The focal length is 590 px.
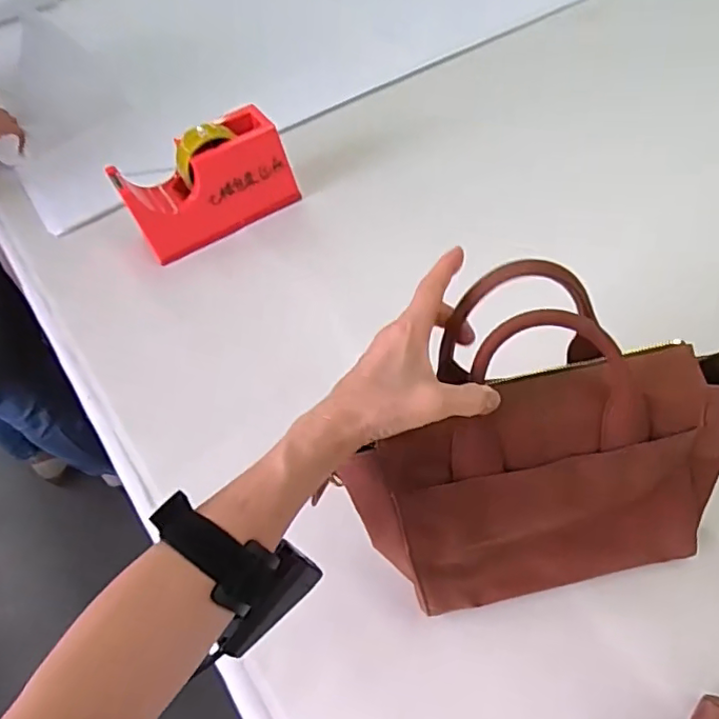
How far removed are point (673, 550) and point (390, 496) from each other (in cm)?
24.8

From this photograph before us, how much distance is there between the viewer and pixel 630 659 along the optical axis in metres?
0.42

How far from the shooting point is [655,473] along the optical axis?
41.6 centimetres

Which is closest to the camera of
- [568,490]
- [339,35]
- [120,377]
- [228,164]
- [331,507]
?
[568,490]

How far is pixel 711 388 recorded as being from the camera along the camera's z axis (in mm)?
384

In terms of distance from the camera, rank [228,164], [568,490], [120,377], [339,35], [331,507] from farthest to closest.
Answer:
[339,35] → [228,164] → [120,377] → [331,507] → [568,490]

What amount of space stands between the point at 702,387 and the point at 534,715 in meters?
0.28

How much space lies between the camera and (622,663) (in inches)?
16.53

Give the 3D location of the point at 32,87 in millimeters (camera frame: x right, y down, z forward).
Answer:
(-527, -434, 1129)

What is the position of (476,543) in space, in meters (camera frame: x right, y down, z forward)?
(0.089, 0.140, 0.420)

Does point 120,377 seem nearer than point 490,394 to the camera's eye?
No

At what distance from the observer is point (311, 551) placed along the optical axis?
486 millimetres

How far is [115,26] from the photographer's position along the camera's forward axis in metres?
1.30

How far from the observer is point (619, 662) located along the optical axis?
1.382ft

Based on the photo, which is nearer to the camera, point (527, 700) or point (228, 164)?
point (527, 700)

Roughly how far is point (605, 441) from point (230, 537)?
26.0cm

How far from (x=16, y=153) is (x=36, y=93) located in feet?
0.38

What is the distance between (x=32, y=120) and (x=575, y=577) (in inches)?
44.41

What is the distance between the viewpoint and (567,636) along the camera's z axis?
444 millimetres

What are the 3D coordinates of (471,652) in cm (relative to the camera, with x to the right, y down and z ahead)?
(9.3, 24.4, 45.2)

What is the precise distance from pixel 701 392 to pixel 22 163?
109.1cm

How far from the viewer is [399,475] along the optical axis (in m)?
0.41

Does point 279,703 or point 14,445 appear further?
point 14,445
